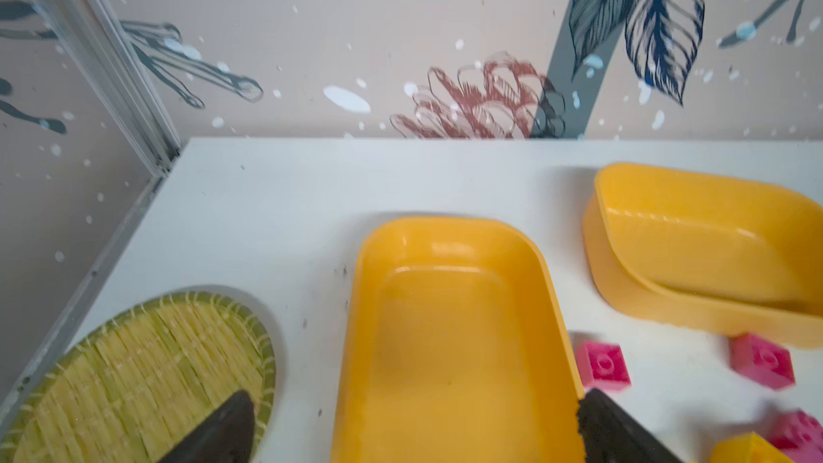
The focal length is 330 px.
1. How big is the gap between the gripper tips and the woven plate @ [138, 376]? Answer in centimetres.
29.3 centimetres
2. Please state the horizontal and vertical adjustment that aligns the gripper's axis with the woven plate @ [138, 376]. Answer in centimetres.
22.2 centimetres to the left, 14.3 centimetres down
